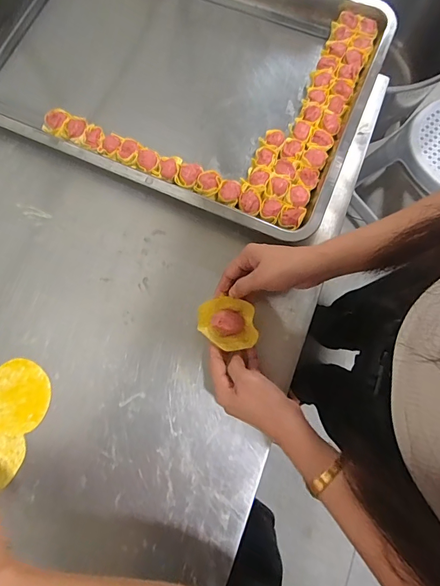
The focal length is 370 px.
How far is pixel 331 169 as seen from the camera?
463mm

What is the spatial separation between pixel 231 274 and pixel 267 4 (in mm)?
444

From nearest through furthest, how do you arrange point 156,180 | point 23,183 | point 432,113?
point 156,180 → point 23,183 → point 432,113

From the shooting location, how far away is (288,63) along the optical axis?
535 mm

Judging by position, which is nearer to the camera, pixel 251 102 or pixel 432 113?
pixel 251 102

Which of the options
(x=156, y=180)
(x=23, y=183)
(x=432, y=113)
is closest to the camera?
(x=156, y=180)

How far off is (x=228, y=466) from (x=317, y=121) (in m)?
0.45

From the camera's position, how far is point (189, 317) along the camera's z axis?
0.50 meters

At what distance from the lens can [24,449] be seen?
48.7 cm

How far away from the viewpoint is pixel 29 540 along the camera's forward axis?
18.41 inches

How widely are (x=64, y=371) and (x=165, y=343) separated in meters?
0.13

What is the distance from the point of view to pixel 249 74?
539mm

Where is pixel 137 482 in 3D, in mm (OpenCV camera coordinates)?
(-96, 213, 481)

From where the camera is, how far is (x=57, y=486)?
0.48 m

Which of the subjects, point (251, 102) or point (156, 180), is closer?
point (156, 180)

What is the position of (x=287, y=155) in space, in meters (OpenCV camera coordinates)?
(0.091, -0.191, 0.482)

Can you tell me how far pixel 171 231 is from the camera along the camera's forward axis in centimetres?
51.1

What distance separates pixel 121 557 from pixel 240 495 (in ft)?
0.47

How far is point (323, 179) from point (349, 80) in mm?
154

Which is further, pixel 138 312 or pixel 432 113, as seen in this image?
pixel 432 113

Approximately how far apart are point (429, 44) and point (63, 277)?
1.12 meters

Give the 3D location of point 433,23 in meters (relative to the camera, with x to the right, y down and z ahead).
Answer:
(0.564, -0.715, 0.874)

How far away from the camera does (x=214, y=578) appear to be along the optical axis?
47.2 cm
